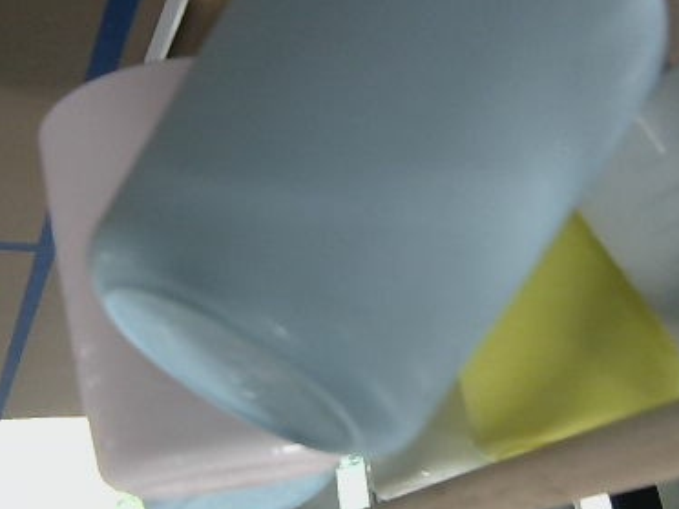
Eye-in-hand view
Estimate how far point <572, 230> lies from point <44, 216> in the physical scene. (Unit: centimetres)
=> 28.1 cm
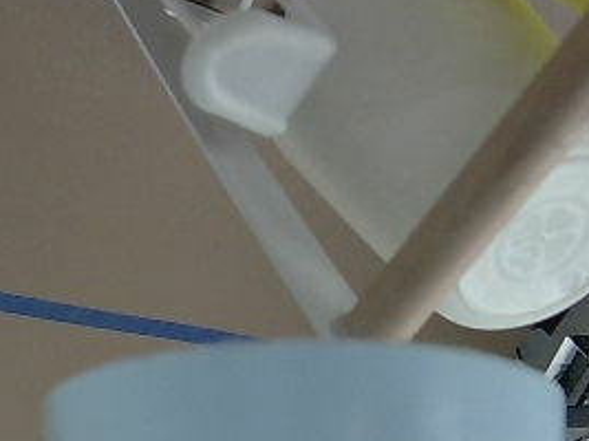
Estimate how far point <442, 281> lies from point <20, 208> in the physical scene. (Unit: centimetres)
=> 21.3 cm
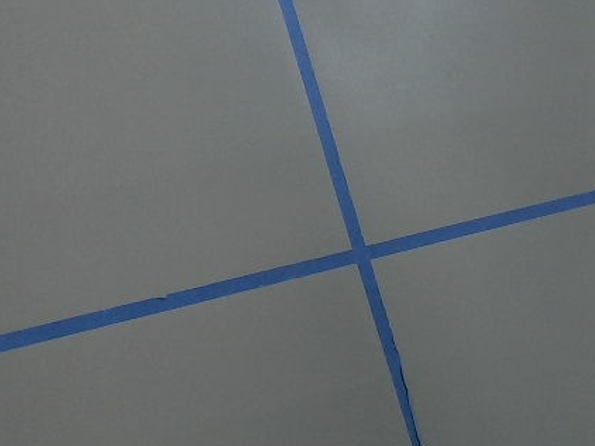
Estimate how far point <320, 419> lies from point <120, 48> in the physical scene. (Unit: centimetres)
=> 27.7 cm
